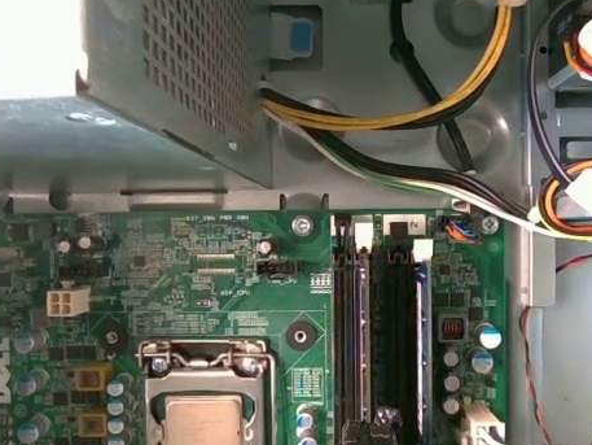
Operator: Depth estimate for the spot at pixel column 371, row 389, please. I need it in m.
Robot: approximately 0.186 m
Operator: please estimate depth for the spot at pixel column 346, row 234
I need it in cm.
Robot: approximately 19.3 cm
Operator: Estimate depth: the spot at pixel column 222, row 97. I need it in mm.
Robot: approximately 133 mm
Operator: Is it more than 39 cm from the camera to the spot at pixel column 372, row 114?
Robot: no
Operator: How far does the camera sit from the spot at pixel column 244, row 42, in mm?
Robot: approximately 160 mm
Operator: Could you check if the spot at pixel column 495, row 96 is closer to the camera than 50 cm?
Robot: yes
